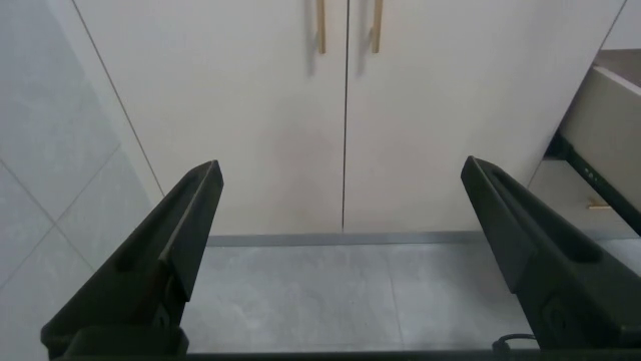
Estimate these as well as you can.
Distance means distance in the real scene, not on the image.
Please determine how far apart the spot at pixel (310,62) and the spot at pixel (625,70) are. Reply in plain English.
Measured point to point, the spot at pixel (310,62) and the spot at pixel (625,70) are 537 mm apart.
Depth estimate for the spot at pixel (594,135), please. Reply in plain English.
Along the camera's viewing axis, the spot at pixel (594,135) is 547 mm out.
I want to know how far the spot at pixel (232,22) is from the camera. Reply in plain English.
The spot at pixel (232,22) sits 483 mm from the camera.
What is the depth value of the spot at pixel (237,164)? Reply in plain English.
Along the camera's viewing axis, the spot at pixel (237,164) is 672 mm out.
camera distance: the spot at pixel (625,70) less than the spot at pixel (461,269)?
yes
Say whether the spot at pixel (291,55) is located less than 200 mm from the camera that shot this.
no
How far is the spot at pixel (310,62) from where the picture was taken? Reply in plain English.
In this image, the depth of the spot at pixel (310,62) is roughly 529 mm.
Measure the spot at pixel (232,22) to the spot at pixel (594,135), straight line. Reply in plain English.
The direct distance between the spot at pixel (232,22) and the spot at pixel (594,135) works out to 617 mm.
